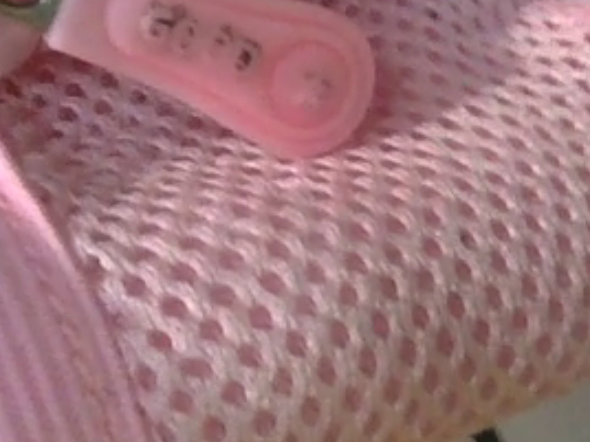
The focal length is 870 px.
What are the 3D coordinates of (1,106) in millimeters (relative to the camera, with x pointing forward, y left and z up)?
(66, 22, 9)

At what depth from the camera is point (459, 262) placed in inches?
2.65

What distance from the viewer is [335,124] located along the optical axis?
70 millimetres

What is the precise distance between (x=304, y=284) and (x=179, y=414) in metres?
0.013

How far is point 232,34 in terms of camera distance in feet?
0.213

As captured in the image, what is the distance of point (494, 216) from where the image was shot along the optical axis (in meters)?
0.069

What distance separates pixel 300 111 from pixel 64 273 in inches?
0.86

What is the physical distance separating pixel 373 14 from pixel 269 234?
0.025m

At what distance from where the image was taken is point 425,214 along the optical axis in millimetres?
68

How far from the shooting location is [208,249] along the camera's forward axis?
0.063 metres

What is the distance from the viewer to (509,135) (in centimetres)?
7.2

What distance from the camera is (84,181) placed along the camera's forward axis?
65 millimetres

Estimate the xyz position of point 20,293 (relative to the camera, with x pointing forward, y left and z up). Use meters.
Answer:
(0.060, 0.019, -0.005)

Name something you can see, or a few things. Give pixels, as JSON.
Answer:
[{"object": "mesh side pocket", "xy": [419, 258]}]
